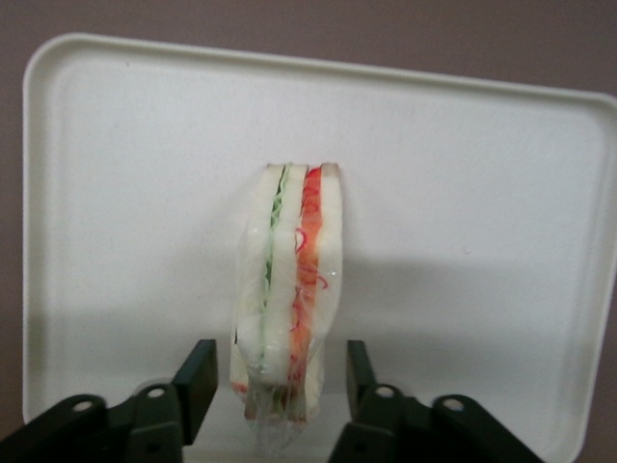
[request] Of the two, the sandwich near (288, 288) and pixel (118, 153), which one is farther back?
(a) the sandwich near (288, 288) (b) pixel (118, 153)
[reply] (b)
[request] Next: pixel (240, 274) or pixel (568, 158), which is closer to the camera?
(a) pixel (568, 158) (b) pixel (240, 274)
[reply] (b)
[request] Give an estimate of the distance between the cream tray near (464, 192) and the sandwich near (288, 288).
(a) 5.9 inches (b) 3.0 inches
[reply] (a)
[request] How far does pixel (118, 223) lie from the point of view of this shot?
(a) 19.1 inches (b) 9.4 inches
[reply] (b)
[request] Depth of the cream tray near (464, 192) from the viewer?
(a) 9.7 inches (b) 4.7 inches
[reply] (a)
